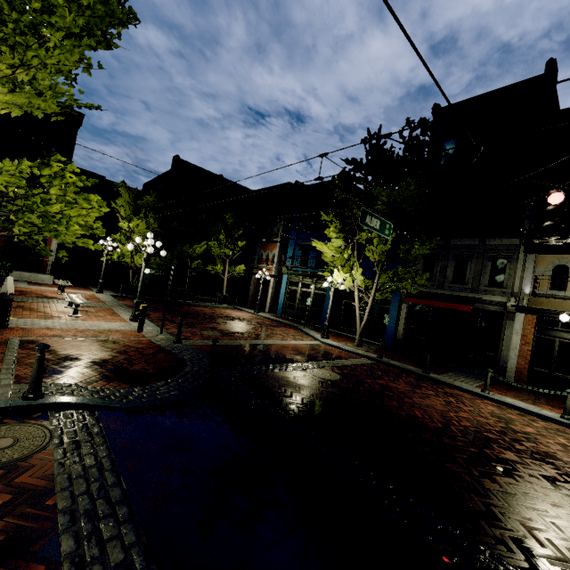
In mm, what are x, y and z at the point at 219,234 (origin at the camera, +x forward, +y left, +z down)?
(23625, 5426, -4171)

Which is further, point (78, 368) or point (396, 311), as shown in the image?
point (396, 311)

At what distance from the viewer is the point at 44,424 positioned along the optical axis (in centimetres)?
413

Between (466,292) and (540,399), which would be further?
(466,292)

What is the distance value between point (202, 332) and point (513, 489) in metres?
10.7

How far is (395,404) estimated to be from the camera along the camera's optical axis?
7512 millimetres

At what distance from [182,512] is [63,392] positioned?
10.9ft

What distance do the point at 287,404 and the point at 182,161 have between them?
29266mm

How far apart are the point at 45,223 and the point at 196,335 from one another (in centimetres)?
756

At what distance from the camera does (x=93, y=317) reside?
1116 centimetres

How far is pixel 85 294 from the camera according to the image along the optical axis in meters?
17.1

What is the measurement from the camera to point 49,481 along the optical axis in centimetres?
314

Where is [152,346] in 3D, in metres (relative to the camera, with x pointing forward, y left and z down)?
(8.66, 4.02, 1.85)

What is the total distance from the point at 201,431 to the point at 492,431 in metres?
6.77

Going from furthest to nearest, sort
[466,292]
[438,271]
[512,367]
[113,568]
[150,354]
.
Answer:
1. [438,271]
2. [466,292]
3. [512,367]
4. [150,354]
5. [113,568]

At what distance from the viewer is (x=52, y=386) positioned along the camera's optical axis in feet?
16.5

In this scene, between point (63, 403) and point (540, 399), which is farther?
point (540, 399)

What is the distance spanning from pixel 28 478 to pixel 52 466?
0.25 metres

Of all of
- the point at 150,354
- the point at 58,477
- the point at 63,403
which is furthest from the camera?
the point at 150,354

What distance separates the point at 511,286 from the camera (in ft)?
43.7

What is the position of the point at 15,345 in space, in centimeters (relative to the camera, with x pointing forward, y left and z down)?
(668, 632, 141)

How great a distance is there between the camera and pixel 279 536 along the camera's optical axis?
9.62ft

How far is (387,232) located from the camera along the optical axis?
8633mm
